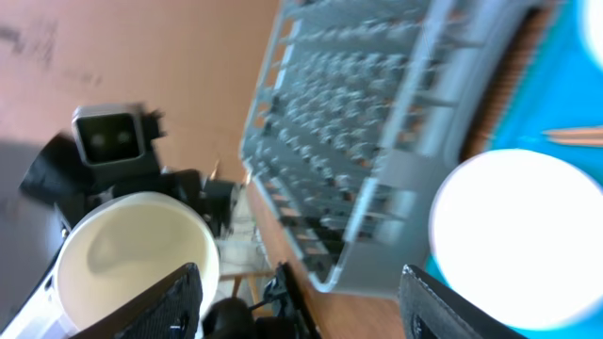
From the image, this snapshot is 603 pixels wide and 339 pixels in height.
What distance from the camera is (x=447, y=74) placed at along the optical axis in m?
0.270

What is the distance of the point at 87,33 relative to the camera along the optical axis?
2.274 feet

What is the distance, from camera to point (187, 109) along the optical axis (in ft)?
2.702

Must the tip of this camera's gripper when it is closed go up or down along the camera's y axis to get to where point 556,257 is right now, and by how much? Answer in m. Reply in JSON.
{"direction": "down", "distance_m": 0.025}

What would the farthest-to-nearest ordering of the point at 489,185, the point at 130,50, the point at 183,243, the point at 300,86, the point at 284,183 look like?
1. the point at 130,50
2. the point at 300,86
3. the point at 284,183
4. the point at 489,185
5. the point at 183,243

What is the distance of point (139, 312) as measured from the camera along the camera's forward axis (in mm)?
63

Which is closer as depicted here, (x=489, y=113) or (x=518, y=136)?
(x=518, y=136)

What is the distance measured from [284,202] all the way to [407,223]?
0.779 ft

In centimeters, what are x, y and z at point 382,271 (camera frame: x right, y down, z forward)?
(8.6, 10.6, 31.3)

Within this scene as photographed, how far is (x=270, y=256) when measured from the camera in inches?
27.18

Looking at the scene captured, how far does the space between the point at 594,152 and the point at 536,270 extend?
9.5 cm

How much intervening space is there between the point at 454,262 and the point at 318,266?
0.147 meters

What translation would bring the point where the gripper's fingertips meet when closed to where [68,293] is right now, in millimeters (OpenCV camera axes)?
(-125, 33, 69)

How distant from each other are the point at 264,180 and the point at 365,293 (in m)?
0.305

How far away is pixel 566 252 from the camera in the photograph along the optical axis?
19.5 cm

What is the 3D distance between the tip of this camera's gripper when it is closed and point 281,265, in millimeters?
546

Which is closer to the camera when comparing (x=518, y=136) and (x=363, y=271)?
(x=518, y=136)

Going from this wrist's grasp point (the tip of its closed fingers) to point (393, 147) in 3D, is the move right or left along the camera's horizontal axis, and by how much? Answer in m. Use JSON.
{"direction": "right", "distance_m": 0.083}

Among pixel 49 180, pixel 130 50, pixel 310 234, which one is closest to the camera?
pixel 49 180

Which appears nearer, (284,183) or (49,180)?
(49,180)

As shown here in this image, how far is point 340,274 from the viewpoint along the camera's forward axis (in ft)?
0.972

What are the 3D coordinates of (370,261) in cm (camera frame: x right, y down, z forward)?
(7.1, 9.2, 30.3)

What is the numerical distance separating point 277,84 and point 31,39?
21.53 inches

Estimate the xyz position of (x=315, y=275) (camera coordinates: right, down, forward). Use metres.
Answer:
(0.018, 0.116, 0.331)

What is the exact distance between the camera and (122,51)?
72.7 cm

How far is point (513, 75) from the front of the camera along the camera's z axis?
282 millimetres

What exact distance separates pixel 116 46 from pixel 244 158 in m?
0.413
